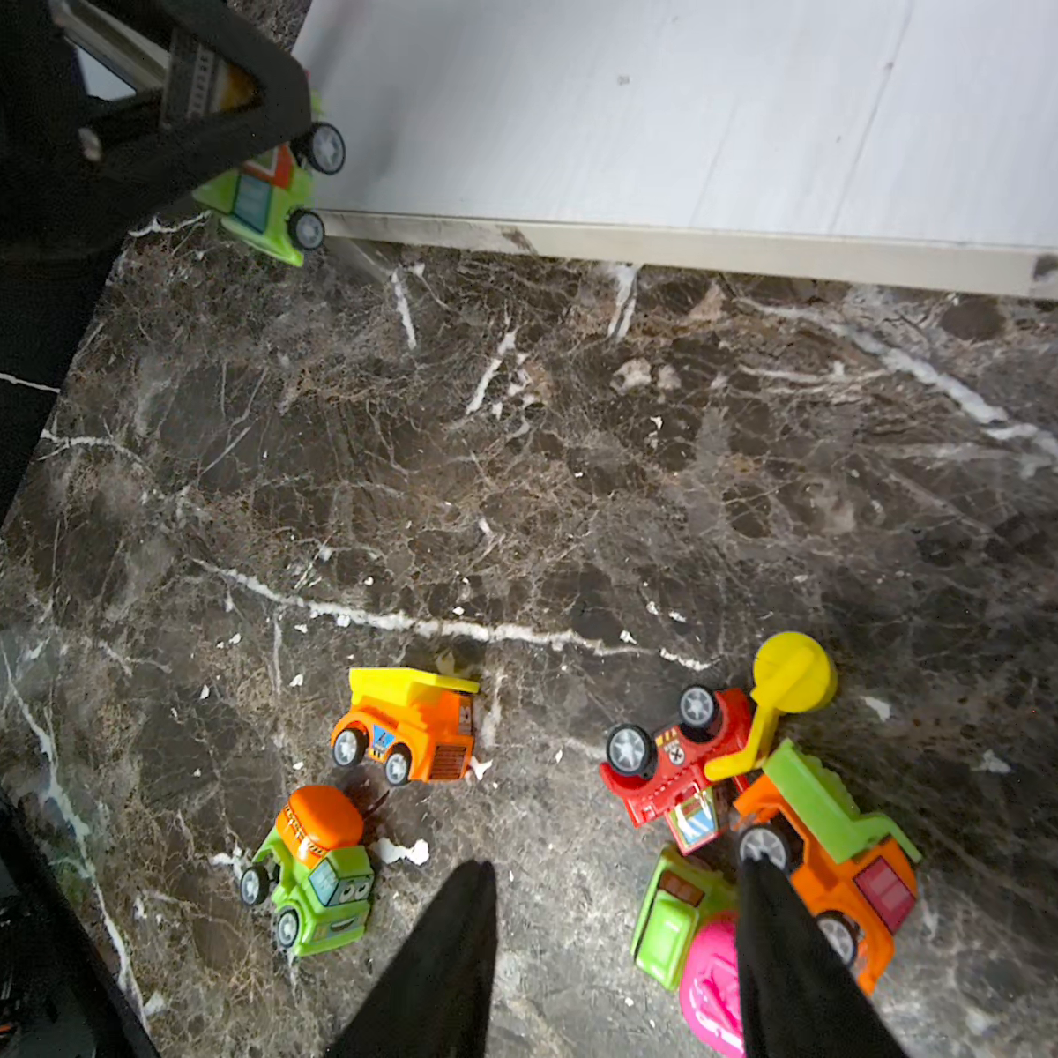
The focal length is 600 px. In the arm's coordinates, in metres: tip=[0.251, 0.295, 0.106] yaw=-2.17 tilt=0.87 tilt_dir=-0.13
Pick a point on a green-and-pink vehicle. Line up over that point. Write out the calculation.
Green-and-pink vehicle: at (675, 925)
Spot straight below the gripper: (738, 823)
Offset right in the picture ≈ -0.016 m
Offset up in the picture ≈ -0.023 m
Picture right, in the arm's axes = (cos(yaw), sin(yaw)) = (cos(-2.17), sin(-2.17)) = (-0.564, -0.826)
Picture up, in the arm's axes = (-sin(yaw), cos(yaw)) = (0.826, -0.564)
Move = offset right * picture right + offset up * picture up = -0.016 * (-0.564, -0.826) + (-0.023) * (0.826, -0.564) = (-0.010, 0.026) m
Target = tip + move = (0.251, 0.295) + (-0.010, 0.026) = (0.241, 0.321) m
Length of the move = sqrt((-0.010)^2 + 0.026^2) = 0.028 m
Lined up already (within 0.02 m)? 0.028 >= 0.02, so no
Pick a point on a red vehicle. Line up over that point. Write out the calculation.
Red vehicle: at (671, 760)
Spot straight below the gripper: (738, 823)
Offset right in the picture ≈ -0.016 m
Offset up in the picture ≈ 0.015 m
Picture right, in the arm's axes = (cos(yaw), sin(yaw)) = (cos(-2.17), sin(-2.17)) = (-0.564, -0.826)
Picture up, in the arm's axes = (-sin(yaw), cos(yaw)) = (0.826, -0.564)
Move = offset right * picture right + offset up * picture up = -0.016 * (-0.564, -0.826) + 0.015 * (0.826, -0.564) = (0.021, 0.005) m
Target = tip + move = (0.251, 0.295) + (0.021, 0.005) = (0.272, 0.300) m
Length of the move = sqrt(0.021^2 + 0.005^2) = 0.022 m
Lined up already (within 0.02 m)? 0.022 >= 0.02, so no
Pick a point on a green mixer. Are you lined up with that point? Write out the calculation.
Green mixer: at (312, 869)
Spot straight below the gripper: (738, 823)
Offset right in the picture ≈ -0.157 m
Offset up in the picture ≈ -0.025 m
Picture right, in the arm's axes = (cos(yaw), sin(yaw)) = (cos(-2.17), sin(-2.17)) = (-0.564, -0.826)
Picture up, in the arm's axes = (-sin(yaw), cos(yaw)) = (0.826, -0.564)
Move = offset right * picture right + offset up * picture up = -0.157 * (-0.564, -0.826) + (-0.025) * (0.826, -0.564) = (0.068, 0.144) m
Target = tip + move = (0.251, 0.295) + (0.068, 0.144) = (0.319, 0.439) m
Length of the move = sqrt(0.068^2 + 0.144^2) = 0.159 m
Lined up (within 0.02 m)? 0.159 >= 0.02, so no
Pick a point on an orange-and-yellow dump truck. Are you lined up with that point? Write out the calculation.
Orange-and-yellow dump truck: at (410, 725)
Spot straight below the gripper: (738, 823)
Offset right in the picture ≈ -0.113 m
Offset up in the picture ≈ 0.022 m
Picture right, in the arm's axes = (cos(yaw), sin(yaw)) = (cos(-2.17), sin(-2.17)) = (-0.564, -0.826)
Picture up, in the arm's axes = (-sin(yaw), cos(yaw)) = (0.826, -0.564)
Move = offset right * picture right + offset up * picture up = -0.113 * (-0.564, -0.826) + 0.022 * (0.826, -0.564) = (0.082, 0.081) m
Target = tip + move = (0.251, 0.295) + (0.082, 0.081) = (0.333, 0.376) m
Length of the move = sqrt(0.082^2 + 0.081^2) = 0.115 m
Lined up (within 0.02 m)? 0.115 >= 0.02, so no
